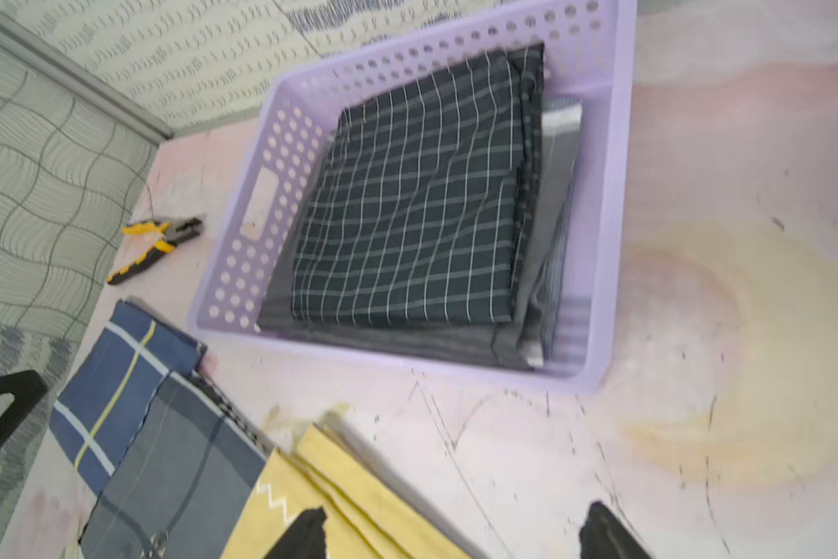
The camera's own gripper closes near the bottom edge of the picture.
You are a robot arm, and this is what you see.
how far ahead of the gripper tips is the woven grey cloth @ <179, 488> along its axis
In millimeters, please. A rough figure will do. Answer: 224 mm.
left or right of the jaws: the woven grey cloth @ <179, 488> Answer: Left.
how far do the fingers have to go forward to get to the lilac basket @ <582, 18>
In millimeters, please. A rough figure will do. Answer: 288 mm.
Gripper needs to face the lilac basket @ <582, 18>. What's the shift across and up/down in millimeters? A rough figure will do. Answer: Right by 92 mm / up by 114 mm.
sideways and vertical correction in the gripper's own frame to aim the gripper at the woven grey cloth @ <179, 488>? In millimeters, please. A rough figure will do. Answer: Left by 265 mm / down by 259 mm.
